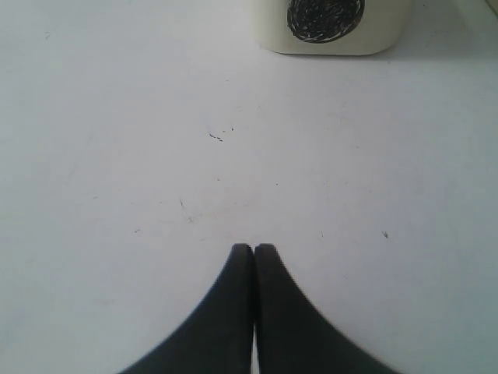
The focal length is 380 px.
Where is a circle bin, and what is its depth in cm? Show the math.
Pixel: (388, 31)
Endpoints: (254, 28), (403, 28)
Span in the image = 403 − 254 = 149 px
Physical span ≈ 13.2 cm
Distance from the camera = focal length × physical span ÷ span in the image = 380 × 13.2 ÷ 149 = 33.7 cm
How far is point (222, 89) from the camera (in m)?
0.328
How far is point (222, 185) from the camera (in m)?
0.258
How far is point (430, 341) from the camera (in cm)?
19.0
